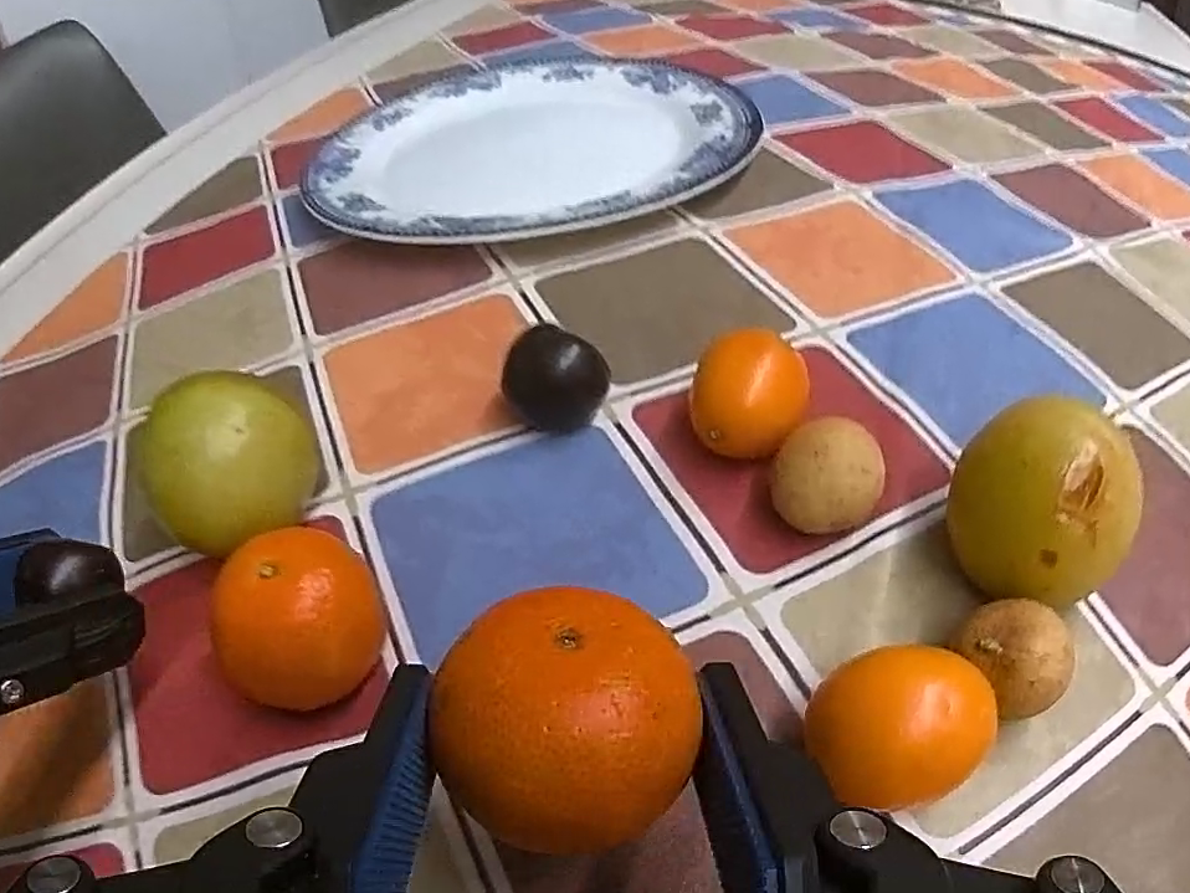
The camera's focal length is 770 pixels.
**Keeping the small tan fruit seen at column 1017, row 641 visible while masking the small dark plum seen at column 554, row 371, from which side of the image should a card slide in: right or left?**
left

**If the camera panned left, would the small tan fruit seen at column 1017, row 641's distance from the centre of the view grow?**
yes

